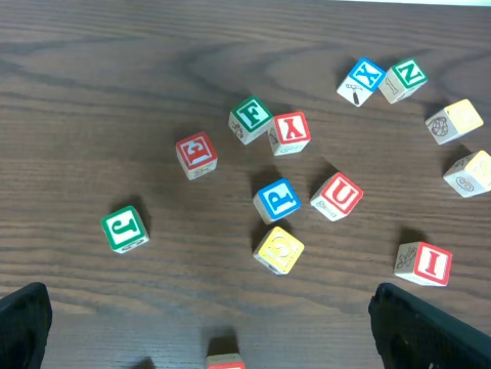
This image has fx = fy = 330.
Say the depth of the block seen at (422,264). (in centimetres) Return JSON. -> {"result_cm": 28.4}
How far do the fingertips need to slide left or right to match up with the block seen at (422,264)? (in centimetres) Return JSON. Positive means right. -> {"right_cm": 18.6}
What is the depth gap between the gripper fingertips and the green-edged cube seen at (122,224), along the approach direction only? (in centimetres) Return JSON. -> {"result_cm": 16.9}
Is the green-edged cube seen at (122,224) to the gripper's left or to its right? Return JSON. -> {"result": "left"}
